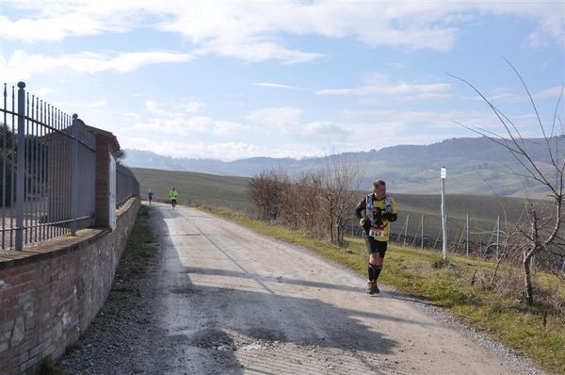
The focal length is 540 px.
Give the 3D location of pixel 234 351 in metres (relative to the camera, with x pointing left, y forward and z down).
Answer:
(0.54, 6.11, 1.86)

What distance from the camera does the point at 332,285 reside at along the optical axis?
10.3m

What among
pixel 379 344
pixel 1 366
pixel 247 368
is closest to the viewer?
pixel 1 366

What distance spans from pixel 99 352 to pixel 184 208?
37.3 metres

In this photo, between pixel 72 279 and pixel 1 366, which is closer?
pixel 1 366

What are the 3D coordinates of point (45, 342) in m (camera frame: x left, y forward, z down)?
(2.20, 5.03, 1.44)

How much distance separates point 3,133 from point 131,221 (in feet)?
49.2

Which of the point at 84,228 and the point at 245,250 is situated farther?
the point at 245,250

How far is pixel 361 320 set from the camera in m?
7.65

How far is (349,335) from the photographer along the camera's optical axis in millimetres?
6871

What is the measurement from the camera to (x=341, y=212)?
20578mm

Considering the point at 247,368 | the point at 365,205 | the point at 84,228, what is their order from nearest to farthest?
the point at 247,368 → the point at 84,228 → the point at 365,205

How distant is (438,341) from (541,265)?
10.8 feet

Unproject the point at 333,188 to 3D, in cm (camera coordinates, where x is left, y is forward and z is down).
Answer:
(-201, 2112, 6)

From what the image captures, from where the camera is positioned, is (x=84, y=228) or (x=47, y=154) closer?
(x=47, y=154)

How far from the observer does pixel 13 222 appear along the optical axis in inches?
196

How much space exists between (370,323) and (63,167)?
4.52 meters

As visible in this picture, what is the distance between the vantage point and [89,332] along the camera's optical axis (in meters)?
6.55

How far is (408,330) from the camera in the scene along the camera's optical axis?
7281mm

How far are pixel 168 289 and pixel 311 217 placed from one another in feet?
45.7

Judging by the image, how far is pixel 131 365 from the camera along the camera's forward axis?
562 centimetres

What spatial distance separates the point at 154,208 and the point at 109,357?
1366 inches

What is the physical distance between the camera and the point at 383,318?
7.82 meters
